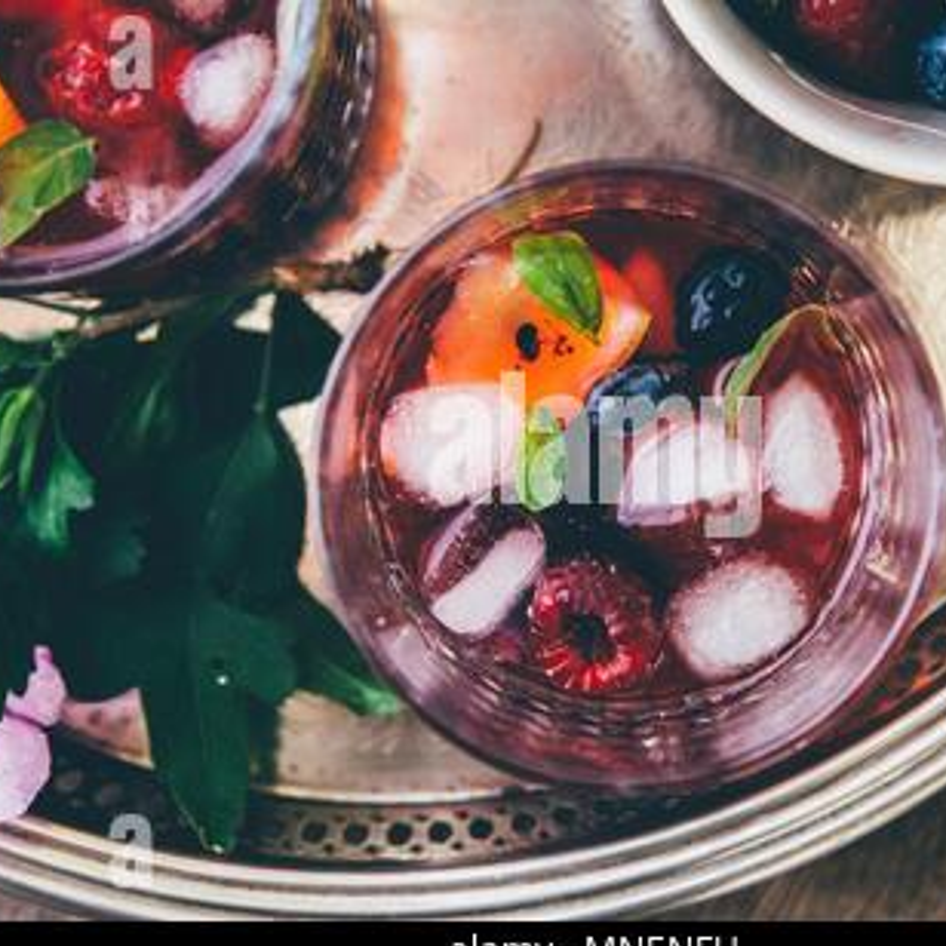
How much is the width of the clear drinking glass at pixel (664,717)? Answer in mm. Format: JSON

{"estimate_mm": 91}

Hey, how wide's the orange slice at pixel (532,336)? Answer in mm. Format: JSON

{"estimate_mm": 29}

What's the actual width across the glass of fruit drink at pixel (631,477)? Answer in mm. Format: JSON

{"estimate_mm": 89}

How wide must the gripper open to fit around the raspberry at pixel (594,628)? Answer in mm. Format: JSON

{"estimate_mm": 20}

